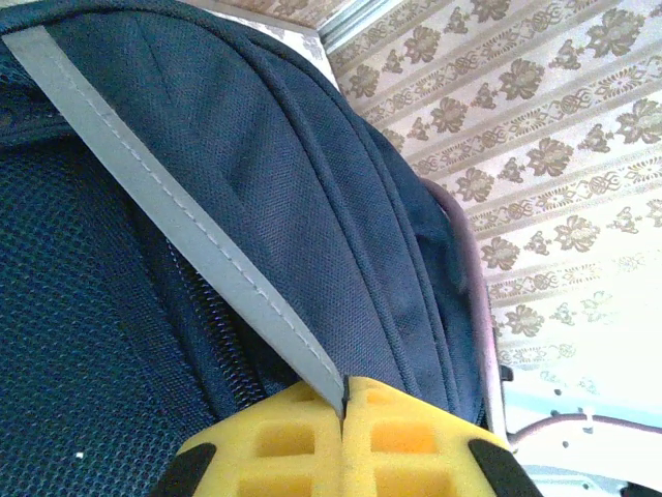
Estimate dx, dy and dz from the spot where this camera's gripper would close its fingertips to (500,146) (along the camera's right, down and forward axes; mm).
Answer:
(299, -220, 634)

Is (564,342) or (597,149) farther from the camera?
(564,342)

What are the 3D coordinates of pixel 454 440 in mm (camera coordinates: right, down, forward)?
(19, 30, 63)

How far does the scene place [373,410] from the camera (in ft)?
0.240

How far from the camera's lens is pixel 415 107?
793 millimetres

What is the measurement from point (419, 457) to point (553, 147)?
2.454 feet

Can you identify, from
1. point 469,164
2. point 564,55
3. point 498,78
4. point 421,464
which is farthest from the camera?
point 469,164

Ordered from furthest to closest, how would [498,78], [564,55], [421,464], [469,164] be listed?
[469,164]
[498,78]
[564,55]
[421,464]

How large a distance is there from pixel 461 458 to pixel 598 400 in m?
0.304

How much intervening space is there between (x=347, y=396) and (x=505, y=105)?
749 mm

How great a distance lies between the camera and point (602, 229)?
674 mm

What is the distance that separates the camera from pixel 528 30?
658 mm

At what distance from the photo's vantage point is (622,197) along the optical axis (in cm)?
64.9

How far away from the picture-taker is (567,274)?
2.368 feet

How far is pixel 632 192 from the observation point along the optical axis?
639mm

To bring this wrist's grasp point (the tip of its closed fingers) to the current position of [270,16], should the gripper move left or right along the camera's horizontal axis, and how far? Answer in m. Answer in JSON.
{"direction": "left", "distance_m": 0.115}

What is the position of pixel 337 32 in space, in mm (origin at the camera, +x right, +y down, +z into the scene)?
(6, -444, 822)

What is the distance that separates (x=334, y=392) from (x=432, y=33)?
0.808 metres

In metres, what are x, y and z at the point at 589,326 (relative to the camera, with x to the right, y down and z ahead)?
(0.462, 0.141, 0.725)

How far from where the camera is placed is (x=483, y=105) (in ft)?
2.374

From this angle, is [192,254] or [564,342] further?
[564,342]

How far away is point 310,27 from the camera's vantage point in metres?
0.805

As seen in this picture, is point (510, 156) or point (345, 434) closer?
point (345, 434)

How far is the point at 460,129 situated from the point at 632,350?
495 mm

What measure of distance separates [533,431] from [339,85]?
2.540 ft

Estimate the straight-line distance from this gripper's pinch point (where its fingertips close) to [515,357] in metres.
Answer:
0.830

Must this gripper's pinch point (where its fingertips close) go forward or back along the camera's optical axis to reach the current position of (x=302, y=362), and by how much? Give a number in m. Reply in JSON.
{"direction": "back", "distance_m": 0.018}
